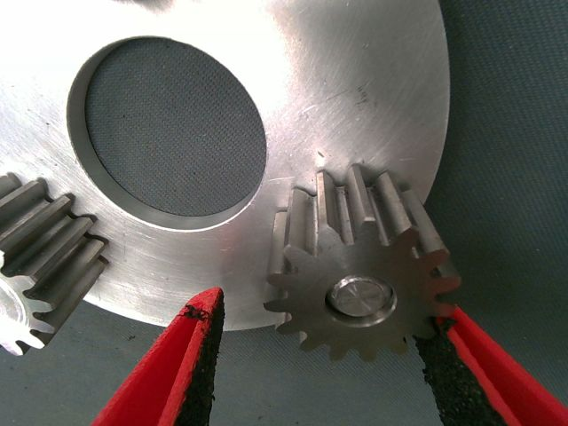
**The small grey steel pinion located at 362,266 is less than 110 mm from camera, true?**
Yes.

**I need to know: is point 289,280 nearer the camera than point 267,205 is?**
Yes.

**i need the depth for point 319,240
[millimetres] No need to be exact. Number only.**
71

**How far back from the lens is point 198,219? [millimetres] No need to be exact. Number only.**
106

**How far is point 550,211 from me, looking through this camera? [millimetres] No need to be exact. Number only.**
100

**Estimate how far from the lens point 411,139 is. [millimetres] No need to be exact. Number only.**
85

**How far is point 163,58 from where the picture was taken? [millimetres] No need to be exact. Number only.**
85

